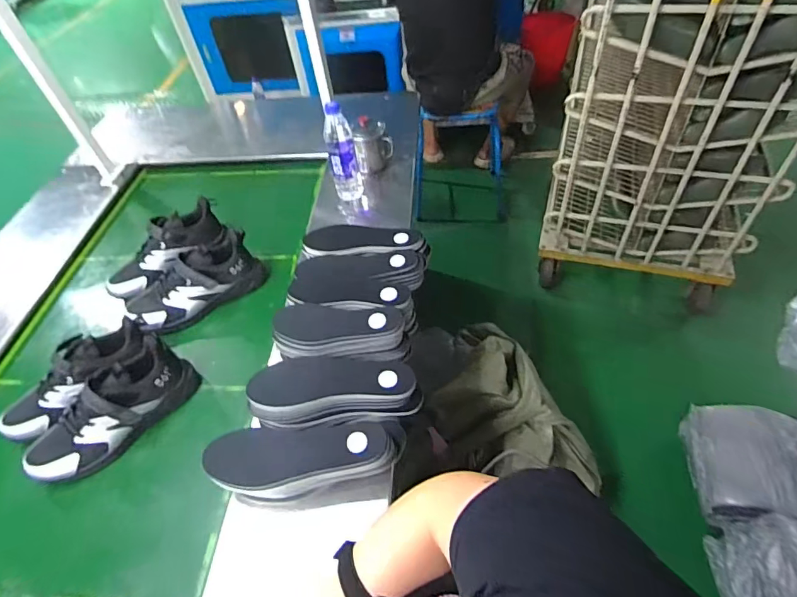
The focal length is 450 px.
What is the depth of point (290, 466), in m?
0.622
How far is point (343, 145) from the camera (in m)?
0.990
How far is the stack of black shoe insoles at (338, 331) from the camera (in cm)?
76.5
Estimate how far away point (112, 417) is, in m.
0.692
